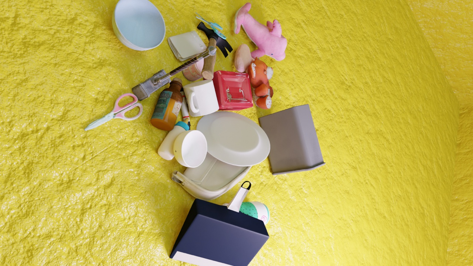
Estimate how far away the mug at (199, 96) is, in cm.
102.1
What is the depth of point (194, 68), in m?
1.030
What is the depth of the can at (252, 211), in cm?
108.4
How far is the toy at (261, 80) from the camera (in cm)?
121.7
